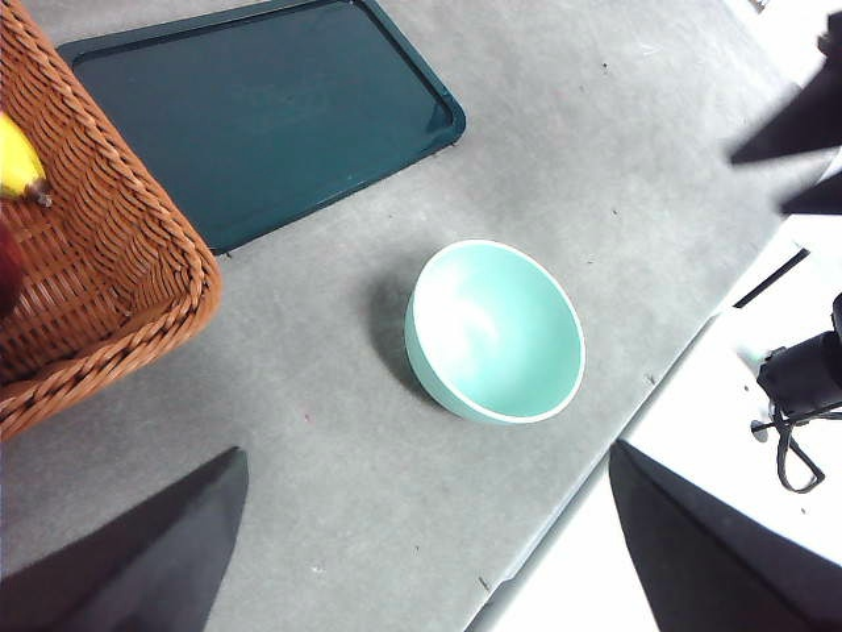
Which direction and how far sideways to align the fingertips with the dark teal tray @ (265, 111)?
Left: 11.6 centimeters
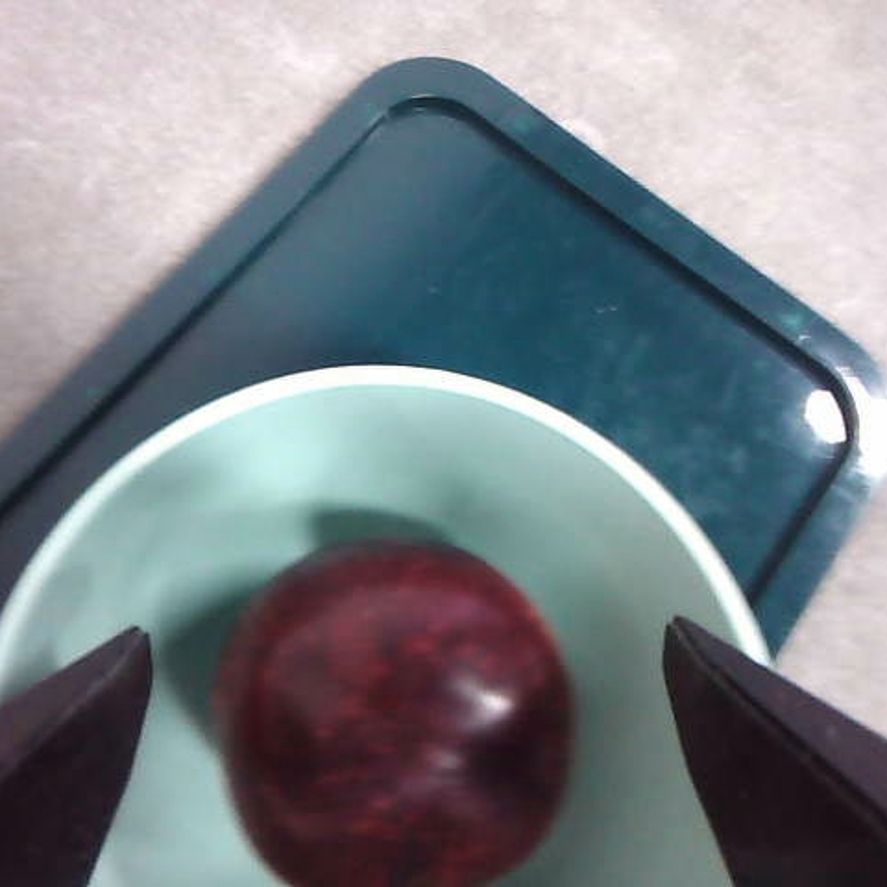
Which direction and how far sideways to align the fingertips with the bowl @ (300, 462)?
Left: 2.2 centimeters
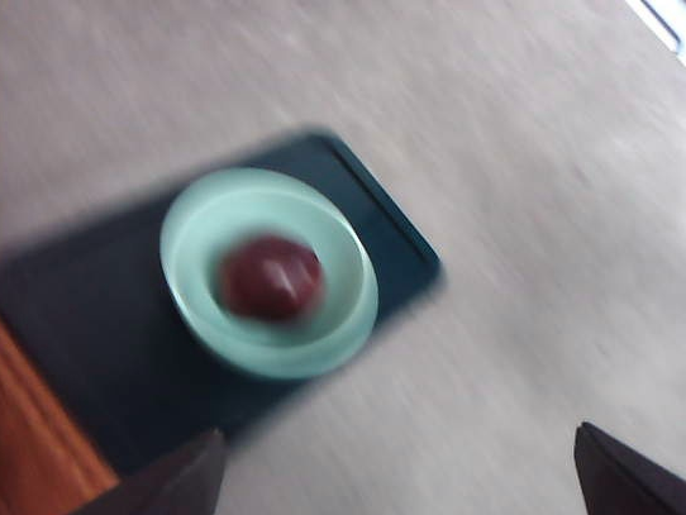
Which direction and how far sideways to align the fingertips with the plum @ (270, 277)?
Left: 8.1 centimeters
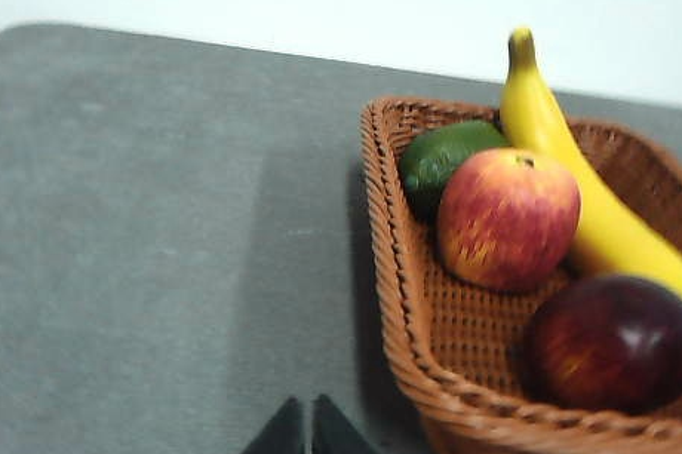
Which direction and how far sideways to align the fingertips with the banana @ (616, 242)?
Right: 15.7 centimeters
